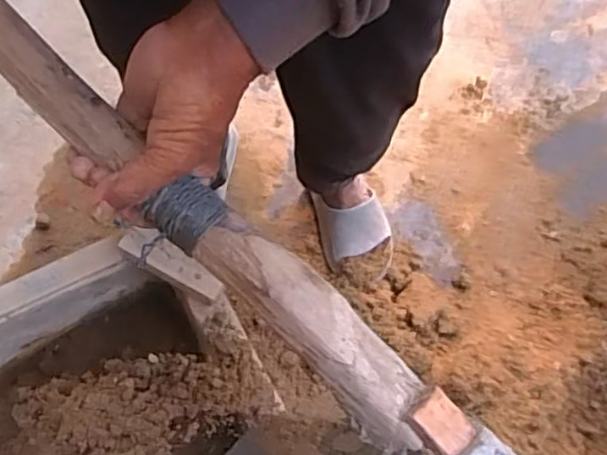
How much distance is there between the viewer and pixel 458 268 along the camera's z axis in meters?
1.164

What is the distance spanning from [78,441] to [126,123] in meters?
0.358

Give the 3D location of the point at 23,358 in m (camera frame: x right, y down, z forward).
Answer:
(-0.425, 0.198, 0.859)

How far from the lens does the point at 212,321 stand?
0.744m

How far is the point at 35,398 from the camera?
0.727 m

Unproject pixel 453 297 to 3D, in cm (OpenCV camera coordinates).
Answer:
(24.6, 12.7, 113.7)

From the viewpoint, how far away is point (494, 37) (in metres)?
1.329

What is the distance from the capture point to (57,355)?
877 mm

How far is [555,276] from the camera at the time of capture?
45.99 inches

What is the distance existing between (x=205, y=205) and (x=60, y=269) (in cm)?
43.6

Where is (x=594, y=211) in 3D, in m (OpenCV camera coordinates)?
(0.502, -0.020, 1.244)

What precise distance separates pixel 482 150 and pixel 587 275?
0.284 m

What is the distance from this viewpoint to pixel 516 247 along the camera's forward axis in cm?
120.1

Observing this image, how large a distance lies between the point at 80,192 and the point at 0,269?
0.199m

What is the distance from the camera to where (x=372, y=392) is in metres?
0.357

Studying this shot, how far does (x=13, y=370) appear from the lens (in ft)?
2.834
